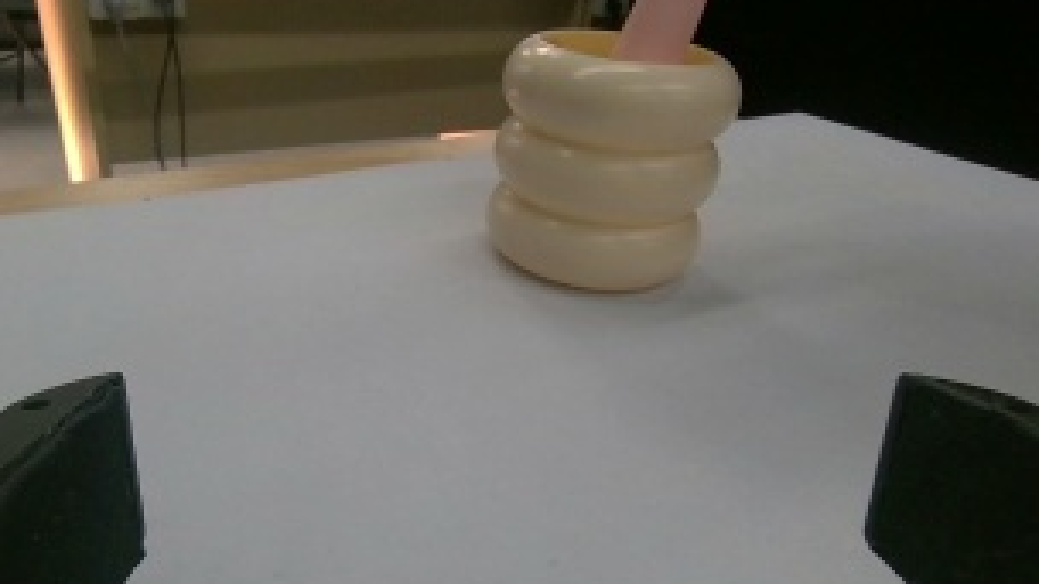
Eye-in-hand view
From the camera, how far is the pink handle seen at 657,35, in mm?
Close to 315 millimetres.

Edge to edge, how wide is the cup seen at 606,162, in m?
My estimate is 0.096 metres.

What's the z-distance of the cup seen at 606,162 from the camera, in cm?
The depth is 30.7 centimetres.

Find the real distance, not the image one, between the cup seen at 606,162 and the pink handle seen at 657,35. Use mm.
About 63 millimetres apart.

